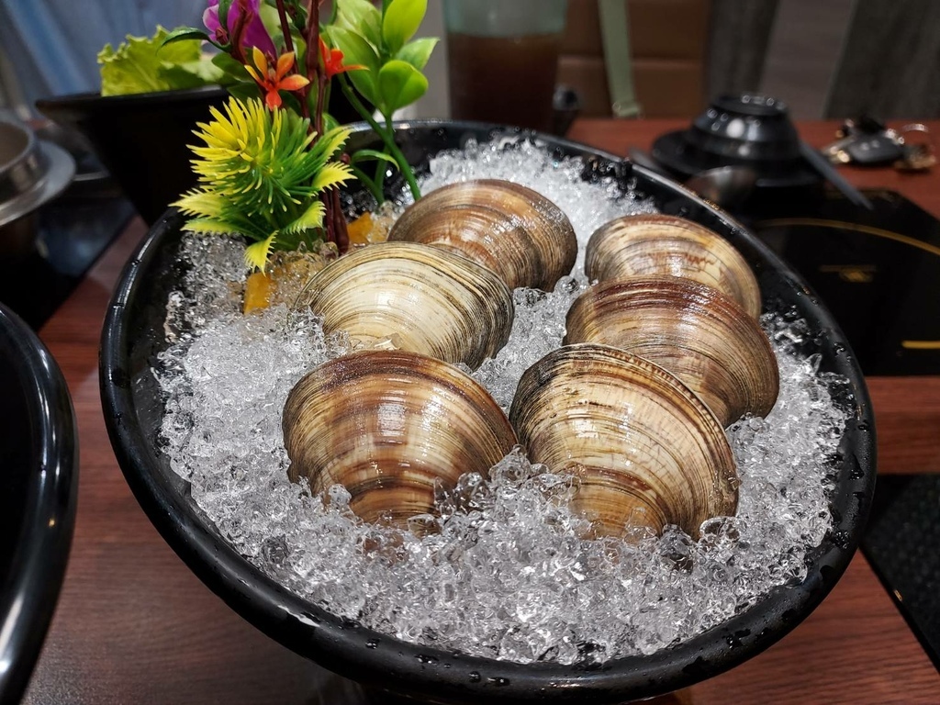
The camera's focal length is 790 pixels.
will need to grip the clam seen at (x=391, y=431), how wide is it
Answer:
Probably around 3.2 inches.
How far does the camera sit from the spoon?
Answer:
Close to 24.7 inches.
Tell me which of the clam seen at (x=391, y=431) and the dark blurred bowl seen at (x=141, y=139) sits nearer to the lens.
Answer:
The clam is nearer.
